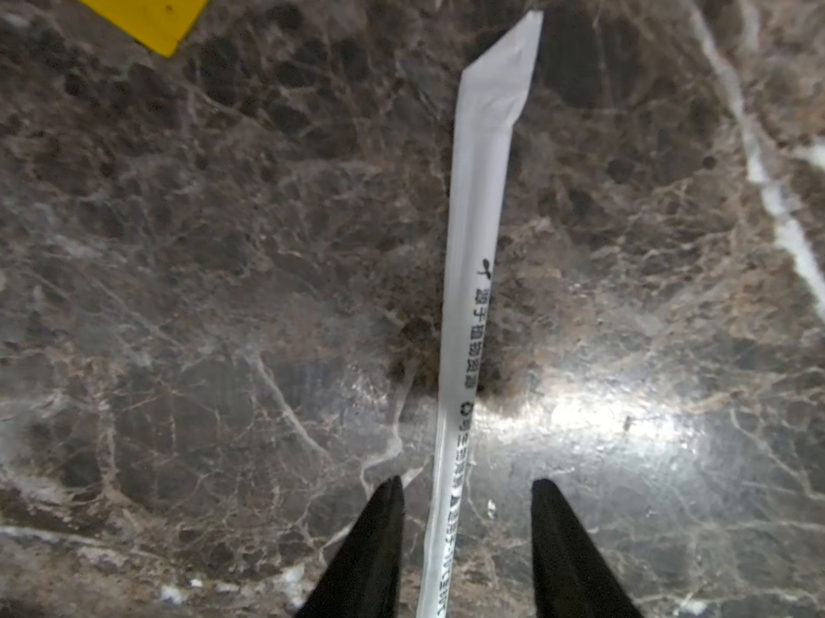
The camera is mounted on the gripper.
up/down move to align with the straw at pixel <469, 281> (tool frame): up 4.3 centimetres
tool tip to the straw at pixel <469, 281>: 5.1 centimetres
